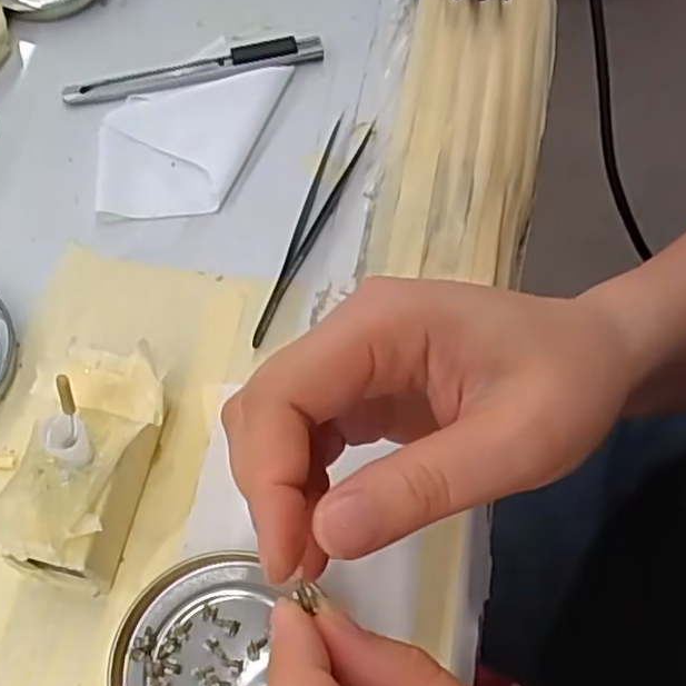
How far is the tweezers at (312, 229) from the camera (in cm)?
31.3
